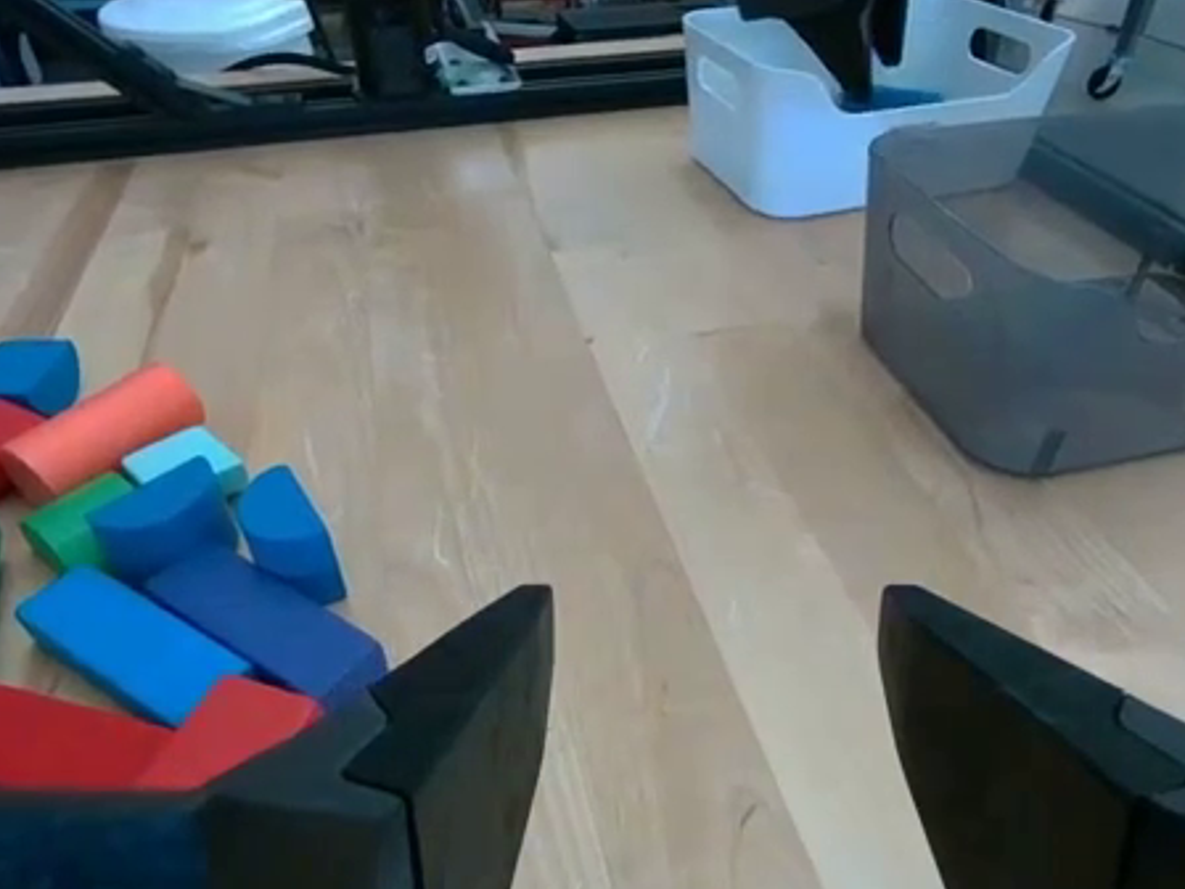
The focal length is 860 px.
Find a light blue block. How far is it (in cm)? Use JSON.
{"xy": [191, 445], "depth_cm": 30.1}
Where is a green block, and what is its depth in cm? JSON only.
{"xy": [56, 527], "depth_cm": 26.9}
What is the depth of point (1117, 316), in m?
0.26
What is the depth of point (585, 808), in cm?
21.8
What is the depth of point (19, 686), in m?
0.25
